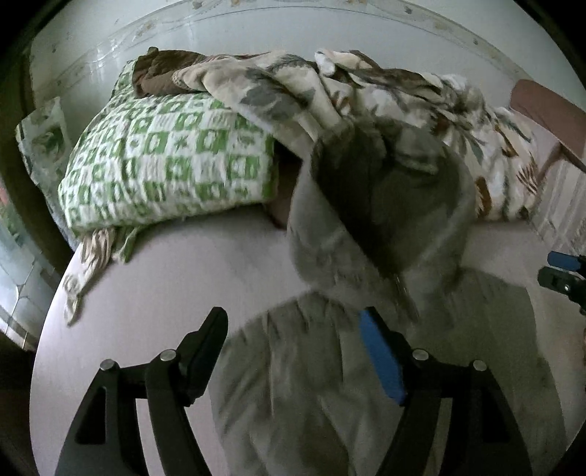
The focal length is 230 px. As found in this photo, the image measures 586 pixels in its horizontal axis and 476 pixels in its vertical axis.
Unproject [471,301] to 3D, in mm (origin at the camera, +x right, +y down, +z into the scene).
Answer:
(267, 77, 253)

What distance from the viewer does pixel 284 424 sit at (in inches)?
5.86

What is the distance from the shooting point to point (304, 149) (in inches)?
11.98

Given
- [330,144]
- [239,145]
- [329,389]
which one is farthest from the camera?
[239,145]

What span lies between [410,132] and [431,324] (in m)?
0.243

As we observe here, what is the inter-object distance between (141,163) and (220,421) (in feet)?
1.113

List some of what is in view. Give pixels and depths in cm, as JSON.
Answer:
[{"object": "pale bed sheet", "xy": [146, 300], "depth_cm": 29.6}, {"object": "grey-green padded hooded jacket", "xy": [366, 384], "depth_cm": 17.2}, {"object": "green-and-white checked pillow", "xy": [169, 164], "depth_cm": 26.1}]

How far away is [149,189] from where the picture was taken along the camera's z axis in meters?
0.278

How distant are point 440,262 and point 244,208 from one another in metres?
0.358

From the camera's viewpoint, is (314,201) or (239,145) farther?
(239,145)

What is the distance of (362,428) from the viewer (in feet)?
0.472

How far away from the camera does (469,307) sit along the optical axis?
24.7cm

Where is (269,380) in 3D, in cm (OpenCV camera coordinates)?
(-2.1, 11.8, 17.9)

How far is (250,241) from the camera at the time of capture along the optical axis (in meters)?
0.384

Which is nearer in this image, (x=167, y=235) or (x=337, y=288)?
(x=337, y=288)

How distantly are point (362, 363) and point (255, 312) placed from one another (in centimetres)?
15.9

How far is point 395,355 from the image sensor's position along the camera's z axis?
0.238ft

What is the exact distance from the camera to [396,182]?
275 mm
